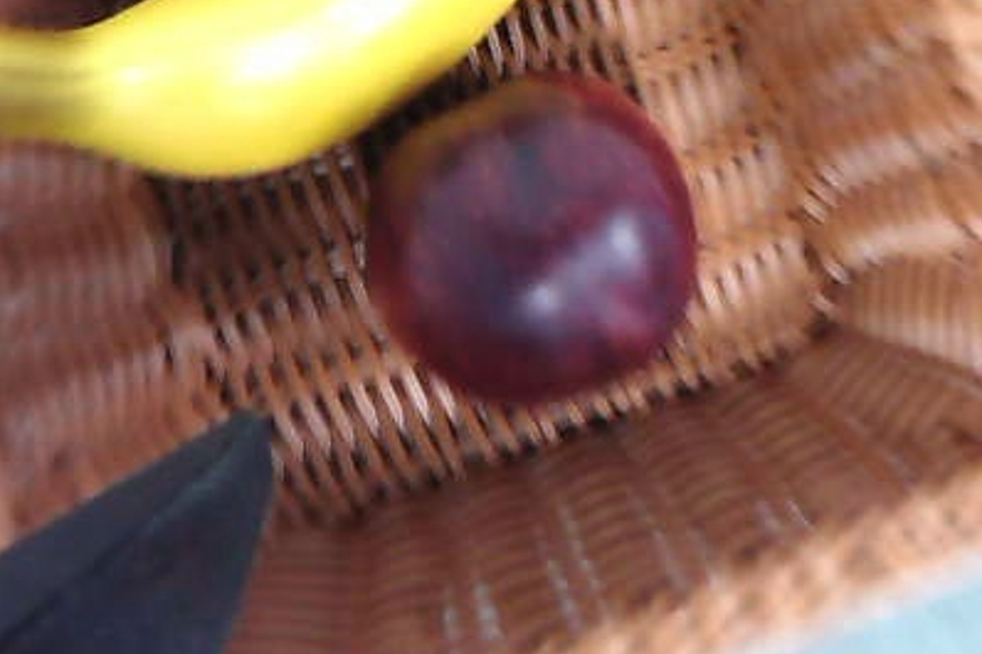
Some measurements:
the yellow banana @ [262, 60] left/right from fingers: Left: 66 mm.
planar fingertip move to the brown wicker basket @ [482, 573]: Left: 31 mm, down: 70 mm.
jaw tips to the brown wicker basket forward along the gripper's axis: 60 mm.
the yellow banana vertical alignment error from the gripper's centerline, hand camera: Up: 21 mm.
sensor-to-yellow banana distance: 191 mm.
